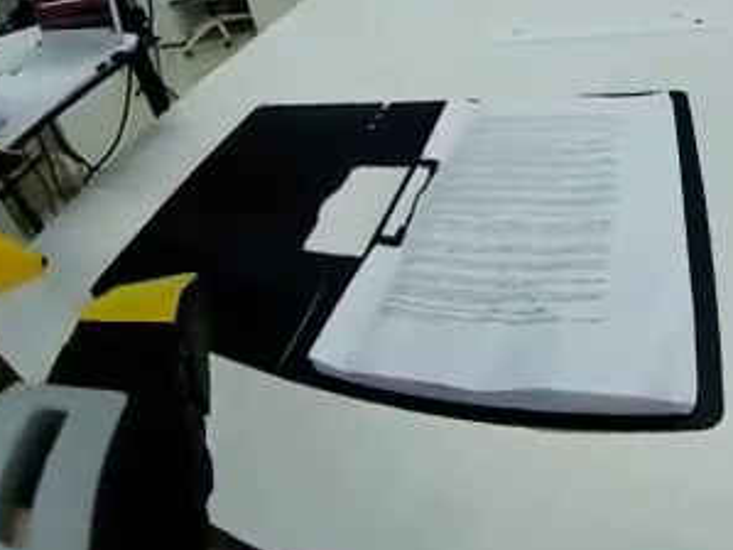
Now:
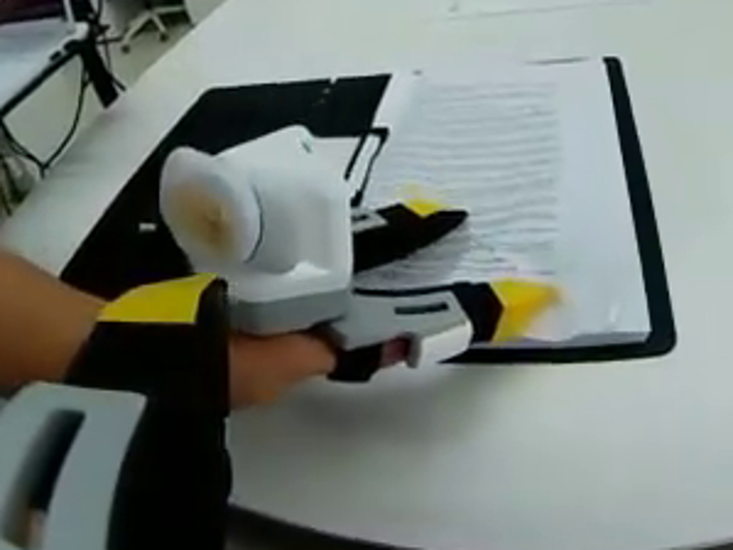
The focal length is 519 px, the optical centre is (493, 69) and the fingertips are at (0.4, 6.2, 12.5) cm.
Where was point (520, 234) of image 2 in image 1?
[568, 282]
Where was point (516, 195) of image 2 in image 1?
[566, 239]
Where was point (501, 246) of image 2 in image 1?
[545, 295]
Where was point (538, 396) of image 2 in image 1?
[572, 461]
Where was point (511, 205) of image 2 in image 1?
[560, 249]
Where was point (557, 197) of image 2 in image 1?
[611, 243]
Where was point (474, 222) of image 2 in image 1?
[519, 266]
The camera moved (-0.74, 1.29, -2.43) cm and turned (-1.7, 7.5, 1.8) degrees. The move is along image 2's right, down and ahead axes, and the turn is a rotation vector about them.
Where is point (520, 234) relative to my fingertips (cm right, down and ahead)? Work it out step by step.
Match in image 1: (568, 282)
Lens distortion: too large to triangulate
Depth by eye ~ 31.7 cm
Right of the camera ~ 1.7 cm
Down from the camera ~ 10.4 cm
Offset = (right, down, depth) - fingertips = (1.7, 10.4, 31.7) - (0.4, 6.2, 12.5) = (1.3, 4.2, 19.2) cm
Between the fingers? no
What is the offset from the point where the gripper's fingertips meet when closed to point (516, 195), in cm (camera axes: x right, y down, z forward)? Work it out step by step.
Match in image 1: (566, 239)
Lens distortion: too large to triangulate
Depth by eye ~ 34.9 cm
Right of the camera = (x - centre x) * depth / focal length = (516 - 493) * 34.9 / 519 = 1.5 cm
Down from the camera = (y - centre y) * depth / focal length = (195 - 69) * 34.9 / 519 = 8.5 cm
Offset = (right, down, depth) - fingertips = (1.5, 8.5, 34.9) - (0.4, 6.2, 12.5) = (1.1, 2.3, 22.4) cm
Between the fingers? no
